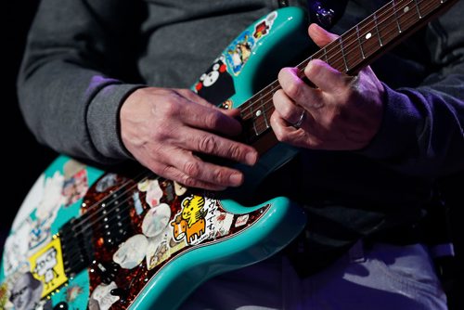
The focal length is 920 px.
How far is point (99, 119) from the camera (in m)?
1.15
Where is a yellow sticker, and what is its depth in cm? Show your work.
Position in the image: (49, 266)
Edge pixels: (47, 294), (54, 238)
Apparent span = √((54 − 47)² + (294 − 238)²) = 56 px
True span ≈ 7.3 cm
Depth = focal length × true span ÷ apparent span = 920 × 7.3 ÷ 56 = 119.9 cm
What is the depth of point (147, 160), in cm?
110.8
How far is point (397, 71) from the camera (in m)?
1.15
